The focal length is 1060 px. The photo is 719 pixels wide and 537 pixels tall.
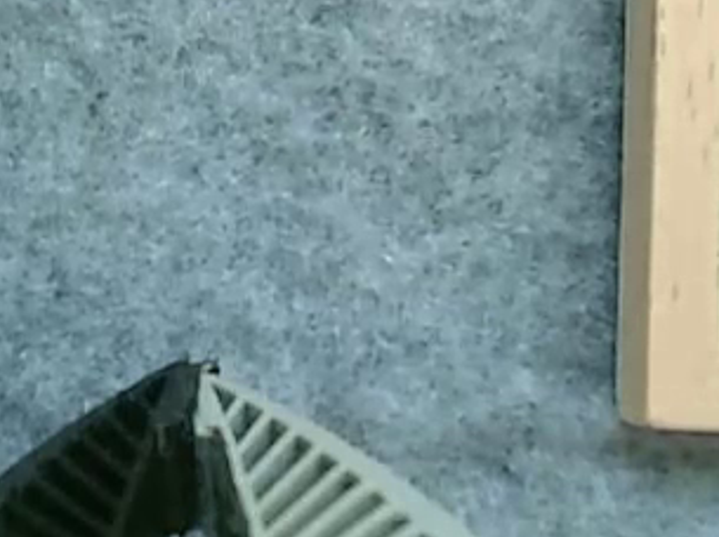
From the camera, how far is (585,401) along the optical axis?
0.14 metres

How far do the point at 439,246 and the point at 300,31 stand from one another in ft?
0.11

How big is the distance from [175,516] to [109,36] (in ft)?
0.19

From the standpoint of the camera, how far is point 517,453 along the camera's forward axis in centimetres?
13.7

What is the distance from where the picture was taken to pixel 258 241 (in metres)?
0.13

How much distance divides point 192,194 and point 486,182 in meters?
0.04

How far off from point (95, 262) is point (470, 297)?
4.7cm

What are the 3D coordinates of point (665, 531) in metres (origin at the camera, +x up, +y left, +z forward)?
(-0.033, -0.038, 0.140)

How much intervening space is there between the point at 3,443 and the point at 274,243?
0.134 ft

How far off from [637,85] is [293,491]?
68 mm

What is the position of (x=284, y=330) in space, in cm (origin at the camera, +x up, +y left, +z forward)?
(-0.8, 0.9, 13.2)

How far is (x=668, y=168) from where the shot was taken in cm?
13.9

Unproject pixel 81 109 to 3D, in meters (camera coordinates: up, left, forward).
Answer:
(0.020, 0.034, 0.127)

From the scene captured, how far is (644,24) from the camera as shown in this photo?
134 millimetres

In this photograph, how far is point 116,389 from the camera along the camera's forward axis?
0.13 m

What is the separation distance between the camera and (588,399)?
13.9 centimetres

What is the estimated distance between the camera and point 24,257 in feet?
0.41

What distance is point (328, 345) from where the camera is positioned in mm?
133
